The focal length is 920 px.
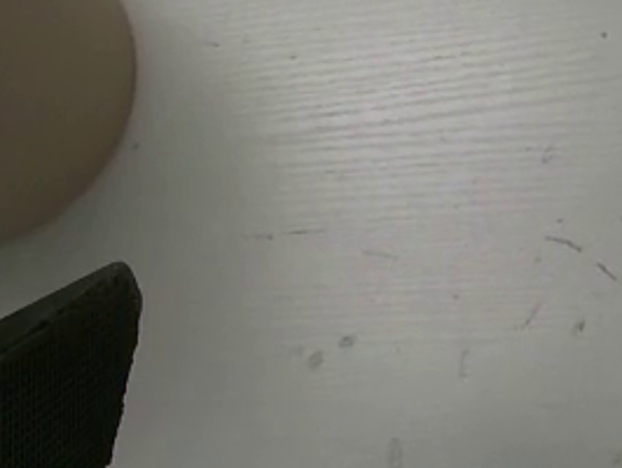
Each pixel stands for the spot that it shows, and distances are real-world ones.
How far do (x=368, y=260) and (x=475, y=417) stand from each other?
0.08m

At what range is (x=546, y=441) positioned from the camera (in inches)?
14.74

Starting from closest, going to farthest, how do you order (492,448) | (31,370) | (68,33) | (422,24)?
1. (31,370)
2. (68,33)
3. (492,448)
4. (422,24)

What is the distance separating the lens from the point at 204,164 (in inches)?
16.45

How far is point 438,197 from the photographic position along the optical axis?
15.62 inches

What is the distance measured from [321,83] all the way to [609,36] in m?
0.13

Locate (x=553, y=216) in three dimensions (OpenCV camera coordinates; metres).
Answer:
(0.105, -0.008, 0.387)

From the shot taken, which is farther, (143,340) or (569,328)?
(143,340)

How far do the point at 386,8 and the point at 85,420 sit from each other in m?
0.32

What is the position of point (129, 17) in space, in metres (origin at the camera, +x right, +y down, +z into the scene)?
(-0.083, -0.101, 0.435)

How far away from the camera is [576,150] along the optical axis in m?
0.39

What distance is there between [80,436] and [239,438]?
0.888 ft

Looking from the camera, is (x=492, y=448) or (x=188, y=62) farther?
(x=188, y=62)

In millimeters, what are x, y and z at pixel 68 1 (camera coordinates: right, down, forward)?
(-90, -88, 353)

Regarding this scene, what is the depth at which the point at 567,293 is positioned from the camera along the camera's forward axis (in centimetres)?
38.1

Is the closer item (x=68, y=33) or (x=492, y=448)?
(x=68, y=33)

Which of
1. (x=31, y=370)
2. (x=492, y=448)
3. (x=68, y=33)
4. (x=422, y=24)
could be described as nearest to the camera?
(x=31, y=370)

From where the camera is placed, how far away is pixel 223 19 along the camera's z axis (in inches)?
16.80

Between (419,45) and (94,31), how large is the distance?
0.14m

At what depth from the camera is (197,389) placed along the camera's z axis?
0.40 metres

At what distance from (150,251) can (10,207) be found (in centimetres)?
6.1

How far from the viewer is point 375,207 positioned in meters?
0.40

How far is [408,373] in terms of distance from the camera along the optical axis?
1.274ft
